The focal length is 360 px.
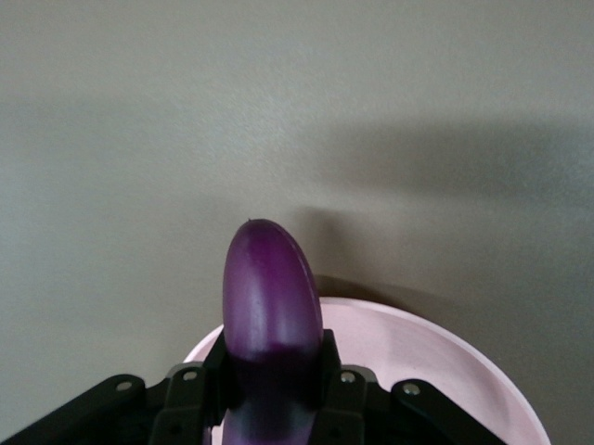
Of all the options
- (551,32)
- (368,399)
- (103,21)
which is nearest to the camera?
(368,399)

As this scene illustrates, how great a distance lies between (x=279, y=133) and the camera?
0.601ft

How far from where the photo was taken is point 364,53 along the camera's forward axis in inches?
6.58

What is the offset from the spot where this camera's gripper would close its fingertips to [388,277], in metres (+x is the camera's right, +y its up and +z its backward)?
(0.056, 0.036, -0.020)

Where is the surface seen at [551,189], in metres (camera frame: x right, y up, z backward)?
(0.114, 0.017, -0.161)

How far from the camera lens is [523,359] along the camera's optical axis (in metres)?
0.178

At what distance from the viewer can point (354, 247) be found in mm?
186

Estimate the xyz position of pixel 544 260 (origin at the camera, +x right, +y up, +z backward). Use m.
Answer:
(0.115, -0.016, -0.167)

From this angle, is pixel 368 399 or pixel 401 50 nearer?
pixel 368 399

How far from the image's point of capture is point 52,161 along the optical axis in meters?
0.217

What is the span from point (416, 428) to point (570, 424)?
0.449 feet

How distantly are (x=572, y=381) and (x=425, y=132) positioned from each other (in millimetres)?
142

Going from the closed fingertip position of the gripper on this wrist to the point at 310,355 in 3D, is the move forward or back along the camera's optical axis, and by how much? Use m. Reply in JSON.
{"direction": "back", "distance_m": 0.040}

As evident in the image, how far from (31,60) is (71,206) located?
3.38 inches

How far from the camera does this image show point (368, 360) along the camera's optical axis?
185 mm

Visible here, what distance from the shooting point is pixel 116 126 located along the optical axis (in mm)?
203

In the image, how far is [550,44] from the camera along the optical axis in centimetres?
15.1

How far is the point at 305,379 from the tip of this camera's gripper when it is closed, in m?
0.044

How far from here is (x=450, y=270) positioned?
6.97 inches

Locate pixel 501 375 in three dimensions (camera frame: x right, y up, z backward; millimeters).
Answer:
(84, -62, -149)

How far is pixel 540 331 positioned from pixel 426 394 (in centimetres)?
10.4

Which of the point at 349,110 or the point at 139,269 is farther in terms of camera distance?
the point at 139,269

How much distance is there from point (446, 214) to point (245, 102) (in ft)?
0.377

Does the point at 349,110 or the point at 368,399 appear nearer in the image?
the point at 368,399

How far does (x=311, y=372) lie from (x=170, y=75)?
6.43 inches

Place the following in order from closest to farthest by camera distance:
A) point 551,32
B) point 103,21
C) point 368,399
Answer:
point 368,399 → point 551,32 → point 103,21

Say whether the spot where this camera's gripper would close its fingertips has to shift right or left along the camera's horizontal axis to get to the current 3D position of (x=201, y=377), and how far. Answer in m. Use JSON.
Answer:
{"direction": "left", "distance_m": 0.021}
